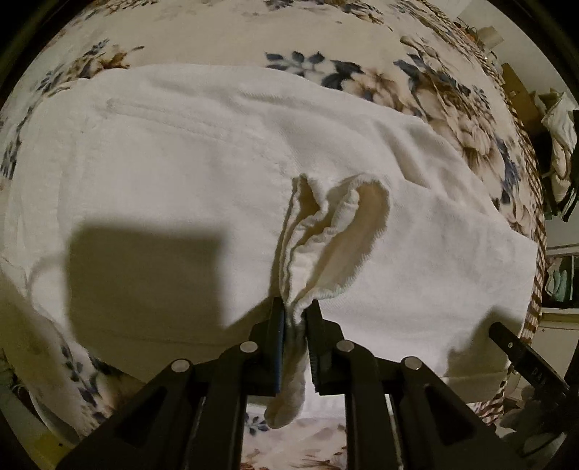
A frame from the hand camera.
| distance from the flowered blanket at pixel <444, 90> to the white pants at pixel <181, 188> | 13.2 inches. |
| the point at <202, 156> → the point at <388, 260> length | 5.4 inches. |
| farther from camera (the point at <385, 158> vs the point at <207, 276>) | The point at <385, 158>. |
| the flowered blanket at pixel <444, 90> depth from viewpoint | 7.6 inches. |
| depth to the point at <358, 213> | 5.1 inches. |
